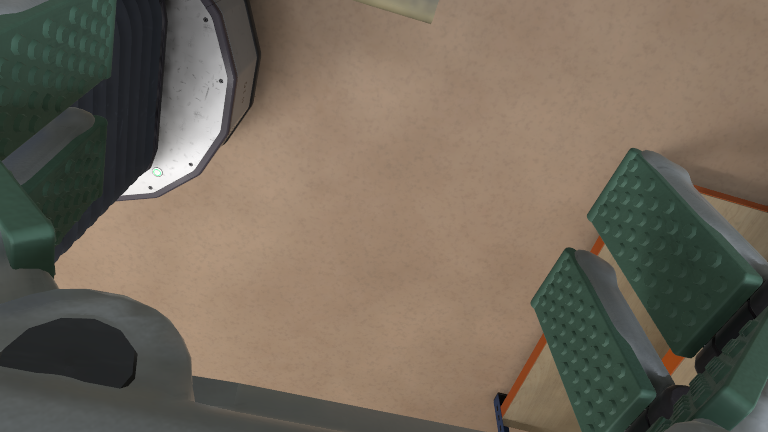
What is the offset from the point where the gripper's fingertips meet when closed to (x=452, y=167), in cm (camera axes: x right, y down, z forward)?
(17.7, -11.1, 125.9)

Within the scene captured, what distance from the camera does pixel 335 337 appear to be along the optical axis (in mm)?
1695

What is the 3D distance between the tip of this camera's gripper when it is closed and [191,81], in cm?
101.3

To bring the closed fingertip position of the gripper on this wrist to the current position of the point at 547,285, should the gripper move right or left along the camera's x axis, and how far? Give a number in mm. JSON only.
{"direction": "right", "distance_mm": 48}

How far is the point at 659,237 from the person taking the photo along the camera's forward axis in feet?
0.359

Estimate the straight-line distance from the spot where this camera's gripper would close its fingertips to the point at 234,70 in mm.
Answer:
982

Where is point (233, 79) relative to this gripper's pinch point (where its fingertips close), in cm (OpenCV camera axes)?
(-27.8, -24.6, 91.0)

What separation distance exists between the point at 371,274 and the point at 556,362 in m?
1.442

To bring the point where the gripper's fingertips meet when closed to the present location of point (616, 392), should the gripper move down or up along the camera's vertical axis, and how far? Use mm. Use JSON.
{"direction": "down", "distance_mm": 46}

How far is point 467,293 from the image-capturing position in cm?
158.4

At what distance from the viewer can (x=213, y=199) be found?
147.0 centimetres

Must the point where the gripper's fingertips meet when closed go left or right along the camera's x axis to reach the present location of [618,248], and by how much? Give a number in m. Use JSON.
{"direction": "right", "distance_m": 0.056}

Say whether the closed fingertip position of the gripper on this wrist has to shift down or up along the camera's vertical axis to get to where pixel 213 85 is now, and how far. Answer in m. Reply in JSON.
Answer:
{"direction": "up", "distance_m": 0.236}

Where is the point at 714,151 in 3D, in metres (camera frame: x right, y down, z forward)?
(0.797, -0.156, 1.331)

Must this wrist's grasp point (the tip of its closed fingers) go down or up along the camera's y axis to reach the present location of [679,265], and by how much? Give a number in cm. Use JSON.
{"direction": "down", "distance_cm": 2.0}

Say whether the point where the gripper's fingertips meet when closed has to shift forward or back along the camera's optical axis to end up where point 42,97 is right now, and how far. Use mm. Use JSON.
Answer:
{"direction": "back", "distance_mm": 40}

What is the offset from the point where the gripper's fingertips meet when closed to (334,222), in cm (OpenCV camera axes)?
(-12.8, 2.8, 135.9)

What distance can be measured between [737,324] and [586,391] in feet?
0.120

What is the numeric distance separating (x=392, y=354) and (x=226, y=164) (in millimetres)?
770

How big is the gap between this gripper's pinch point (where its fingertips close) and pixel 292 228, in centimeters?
139.7
